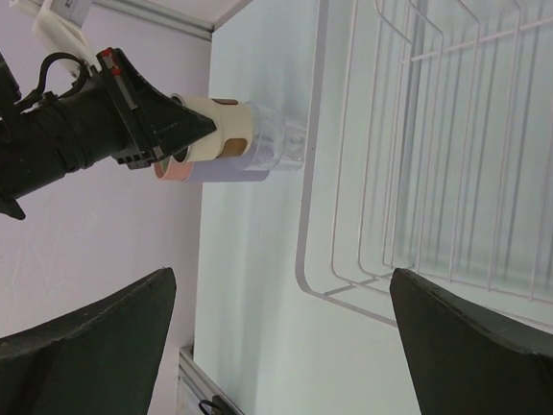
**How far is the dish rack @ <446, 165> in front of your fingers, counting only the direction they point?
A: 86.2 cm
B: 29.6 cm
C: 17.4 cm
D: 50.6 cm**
C

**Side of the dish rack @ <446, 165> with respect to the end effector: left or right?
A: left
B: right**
B

